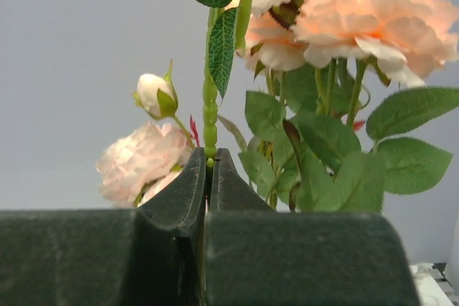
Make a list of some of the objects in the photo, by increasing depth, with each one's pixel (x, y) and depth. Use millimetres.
1. peach artificial flower: [149, 155], 211 mm
2. peach artificial flower: [267, 42], 217 mm

